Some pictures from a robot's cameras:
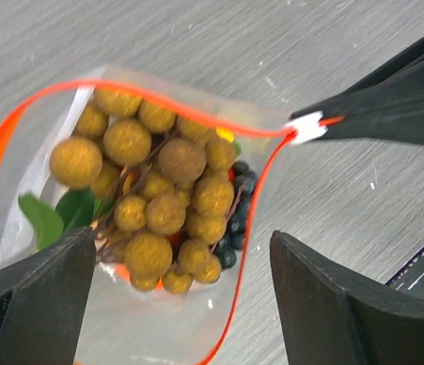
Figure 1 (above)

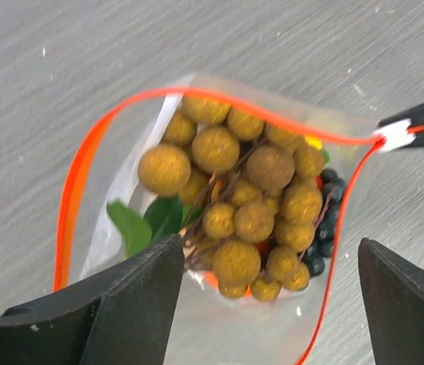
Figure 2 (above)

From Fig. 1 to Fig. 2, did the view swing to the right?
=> no
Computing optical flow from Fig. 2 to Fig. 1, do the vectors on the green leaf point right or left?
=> left
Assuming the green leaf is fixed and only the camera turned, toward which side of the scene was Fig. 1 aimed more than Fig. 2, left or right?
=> right
